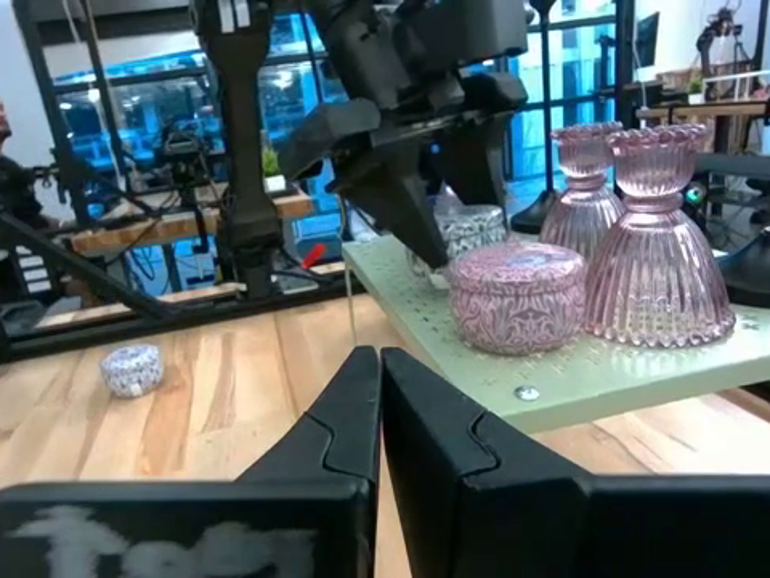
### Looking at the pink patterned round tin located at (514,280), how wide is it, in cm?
6.0

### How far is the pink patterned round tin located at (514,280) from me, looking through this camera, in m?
0.227

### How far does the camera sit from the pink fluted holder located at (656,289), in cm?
23.0

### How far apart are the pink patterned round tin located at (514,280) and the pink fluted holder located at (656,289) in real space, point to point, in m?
0.066

